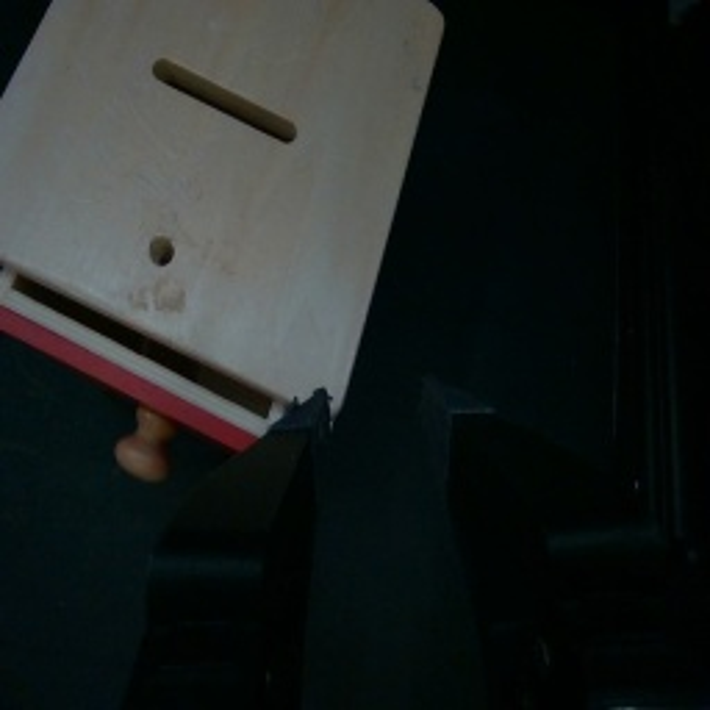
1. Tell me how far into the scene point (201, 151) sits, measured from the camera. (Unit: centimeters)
17 cm
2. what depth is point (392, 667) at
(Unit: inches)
9 in
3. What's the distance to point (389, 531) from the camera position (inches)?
10 in
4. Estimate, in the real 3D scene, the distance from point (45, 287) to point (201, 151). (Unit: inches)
3 in
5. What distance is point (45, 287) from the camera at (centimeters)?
16 cm
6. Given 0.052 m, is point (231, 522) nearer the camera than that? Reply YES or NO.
NO
